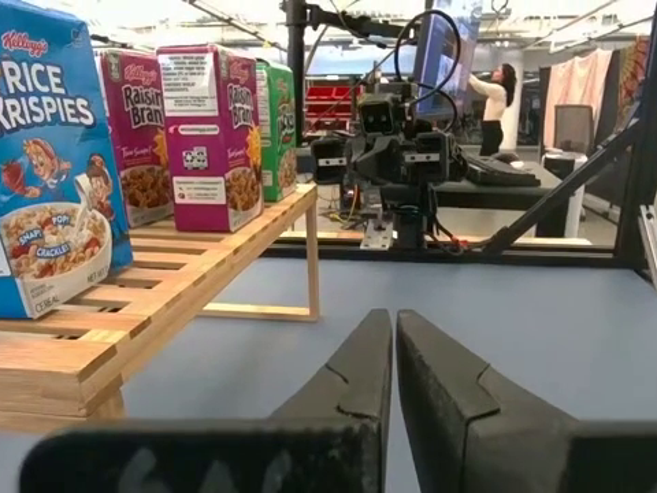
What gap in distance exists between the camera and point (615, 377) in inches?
16.53

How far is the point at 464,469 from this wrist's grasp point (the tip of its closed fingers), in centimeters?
5.2

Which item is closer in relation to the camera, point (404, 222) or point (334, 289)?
point (334, 289)

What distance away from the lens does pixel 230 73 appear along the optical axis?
0.974 feet

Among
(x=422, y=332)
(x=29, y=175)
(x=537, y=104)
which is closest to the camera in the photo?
(x=422, y=332)

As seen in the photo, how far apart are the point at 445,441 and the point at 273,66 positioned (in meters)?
0.379

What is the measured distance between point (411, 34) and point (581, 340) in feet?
3.384

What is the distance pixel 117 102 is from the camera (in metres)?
0.305

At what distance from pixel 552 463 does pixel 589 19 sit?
602.8 cm

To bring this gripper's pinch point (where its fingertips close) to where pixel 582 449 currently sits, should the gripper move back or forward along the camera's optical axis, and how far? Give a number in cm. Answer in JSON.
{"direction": "back", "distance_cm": 7.5}

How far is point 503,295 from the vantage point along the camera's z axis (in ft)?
2.020

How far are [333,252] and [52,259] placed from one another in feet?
2.000

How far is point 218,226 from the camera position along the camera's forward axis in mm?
309

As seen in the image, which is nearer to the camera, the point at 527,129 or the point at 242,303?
the point at 242,303

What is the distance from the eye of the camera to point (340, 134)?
631 mm

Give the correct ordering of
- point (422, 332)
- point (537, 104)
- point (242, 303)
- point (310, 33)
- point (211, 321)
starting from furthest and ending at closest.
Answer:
point (537, 104)
point (310, 33)
point (242, 303)
point (211, 321)
point (422, 332)

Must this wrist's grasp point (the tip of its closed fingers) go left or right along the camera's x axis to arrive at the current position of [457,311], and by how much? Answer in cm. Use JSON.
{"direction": "right", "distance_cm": 15.4}

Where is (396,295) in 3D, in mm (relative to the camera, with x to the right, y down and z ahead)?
(97, 69, 626)

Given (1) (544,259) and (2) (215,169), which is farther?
(1) (544,259)

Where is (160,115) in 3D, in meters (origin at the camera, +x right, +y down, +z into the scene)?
(-0.130, -0.102, 0.352)

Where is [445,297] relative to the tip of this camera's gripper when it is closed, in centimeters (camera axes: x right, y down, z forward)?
(14.8, 5.1, 50.2)

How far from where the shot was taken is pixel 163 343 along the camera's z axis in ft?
0.657

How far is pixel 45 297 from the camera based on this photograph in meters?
0.188

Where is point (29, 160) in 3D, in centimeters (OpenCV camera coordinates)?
(-11.9, -3.4, 18.2)

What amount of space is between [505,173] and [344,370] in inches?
44.99

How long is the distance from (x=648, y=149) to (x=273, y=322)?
617 millimetres

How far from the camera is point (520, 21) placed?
4865mm
